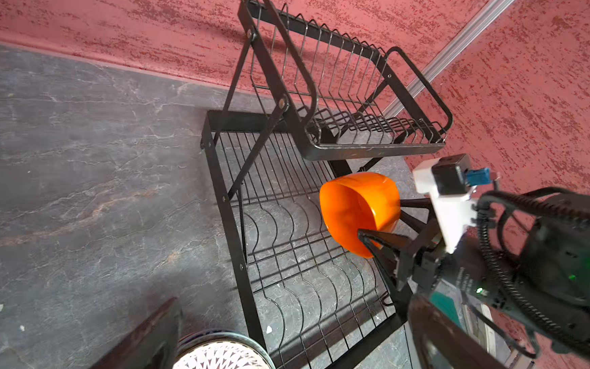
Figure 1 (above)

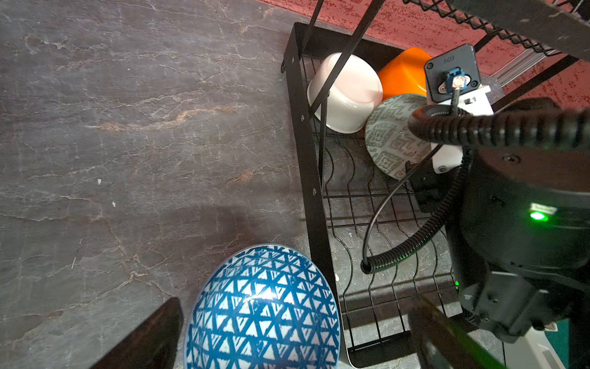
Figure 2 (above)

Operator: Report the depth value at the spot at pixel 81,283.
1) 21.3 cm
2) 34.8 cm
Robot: 1)
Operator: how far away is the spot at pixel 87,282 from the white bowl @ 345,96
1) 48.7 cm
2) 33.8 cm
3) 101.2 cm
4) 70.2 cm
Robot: 2)
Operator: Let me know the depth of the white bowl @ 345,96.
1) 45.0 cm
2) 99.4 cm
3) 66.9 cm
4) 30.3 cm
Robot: 4)
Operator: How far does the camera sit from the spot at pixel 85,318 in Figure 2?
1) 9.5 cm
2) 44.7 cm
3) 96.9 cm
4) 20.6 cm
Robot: 4)
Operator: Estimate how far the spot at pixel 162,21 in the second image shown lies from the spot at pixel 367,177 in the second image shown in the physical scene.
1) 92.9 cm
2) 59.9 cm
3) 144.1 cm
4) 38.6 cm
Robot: 4)
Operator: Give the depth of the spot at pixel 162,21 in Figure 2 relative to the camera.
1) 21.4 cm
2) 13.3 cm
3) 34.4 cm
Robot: 3)
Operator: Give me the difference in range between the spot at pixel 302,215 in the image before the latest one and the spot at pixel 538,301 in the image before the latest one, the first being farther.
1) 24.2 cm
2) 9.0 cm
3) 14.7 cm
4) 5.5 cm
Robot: 1)
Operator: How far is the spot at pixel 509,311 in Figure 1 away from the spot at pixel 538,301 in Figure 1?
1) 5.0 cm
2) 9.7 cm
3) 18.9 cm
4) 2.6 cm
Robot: 4)
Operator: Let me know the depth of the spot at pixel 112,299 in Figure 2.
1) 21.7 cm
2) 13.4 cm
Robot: 1)
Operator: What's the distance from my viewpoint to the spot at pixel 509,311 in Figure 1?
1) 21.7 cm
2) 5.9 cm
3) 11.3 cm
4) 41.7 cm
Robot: 1)
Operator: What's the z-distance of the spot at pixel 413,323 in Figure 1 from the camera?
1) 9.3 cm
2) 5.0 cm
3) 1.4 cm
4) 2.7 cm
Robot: 1)
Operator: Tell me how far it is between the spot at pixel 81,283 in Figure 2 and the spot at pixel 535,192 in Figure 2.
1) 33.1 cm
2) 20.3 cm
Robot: 1)
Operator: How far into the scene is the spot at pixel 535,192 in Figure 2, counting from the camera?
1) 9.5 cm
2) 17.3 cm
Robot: 1)
